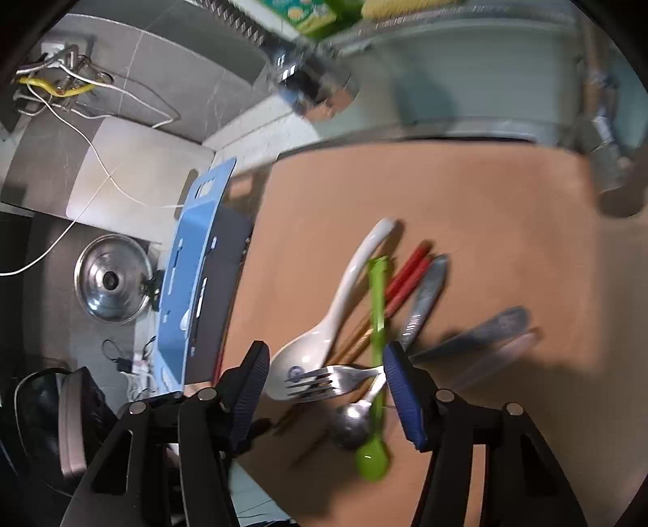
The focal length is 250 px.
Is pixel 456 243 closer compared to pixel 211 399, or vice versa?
pixel 211 399

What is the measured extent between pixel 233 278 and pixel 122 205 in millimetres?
409

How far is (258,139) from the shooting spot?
1.367ft

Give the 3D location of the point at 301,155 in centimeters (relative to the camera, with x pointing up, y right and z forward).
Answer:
(15.3, -2.8, 28.0)

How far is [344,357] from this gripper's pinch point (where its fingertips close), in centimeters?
6.1

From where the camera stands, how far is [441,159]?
16.2 centimetres

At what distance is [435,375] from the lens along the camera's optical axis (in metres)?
0.141

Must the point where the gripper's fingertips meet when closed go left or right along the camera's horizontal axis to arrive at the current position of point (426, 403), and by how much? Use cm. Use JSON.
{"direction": "right", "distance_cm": 3.2}

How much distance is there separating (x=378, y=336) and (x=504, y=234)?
0.359 feet

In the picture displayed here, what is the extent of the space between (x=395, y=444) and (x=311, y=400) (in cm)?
7.6

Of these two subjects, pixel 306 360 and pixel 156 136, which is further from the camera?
pixel 156 136

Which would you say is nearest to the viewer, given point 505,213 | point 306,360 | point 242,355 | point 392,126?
point 505,213

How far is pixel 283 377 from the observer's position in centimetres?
20.0

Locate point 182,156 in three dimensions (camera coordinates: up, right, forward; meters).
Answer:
(0.314, -0.361, 0.503)

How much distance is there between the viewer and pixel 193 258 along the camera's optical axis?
1.347 feet

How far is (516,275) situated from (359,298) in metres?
0.116

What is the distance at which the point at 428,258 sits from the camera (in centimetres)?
15.6

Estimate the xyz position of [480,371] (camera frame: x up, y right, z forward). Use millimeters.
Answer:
(-56, 95, 123)

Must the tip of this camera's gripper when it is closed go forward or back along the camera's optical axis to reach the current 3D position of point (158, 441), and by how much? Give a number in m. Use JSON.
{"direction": "back", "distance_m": 0.075}

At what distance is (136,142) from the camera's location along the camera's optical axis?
40.8 centimetres

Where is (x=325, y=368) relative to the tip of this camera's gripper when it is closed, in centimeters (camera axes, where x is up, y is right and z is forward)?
(-3.2, 0.0, 5.5)

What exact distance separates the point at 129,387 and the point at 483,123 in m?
1.108

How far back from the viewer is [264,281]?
27.6 centimetres

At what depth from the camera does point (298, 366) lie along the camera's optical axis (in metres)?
0.199

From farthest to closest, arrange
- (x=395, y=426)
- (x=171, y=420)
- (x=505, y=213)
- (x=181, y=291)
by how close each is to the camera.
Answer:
(x=181, y=291), (x=395, y=426), (x=505, y=213), (x=171, y=420)

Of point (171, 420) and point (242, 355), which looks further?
point (242, 355)

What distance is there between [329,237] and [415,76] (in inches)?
6.82
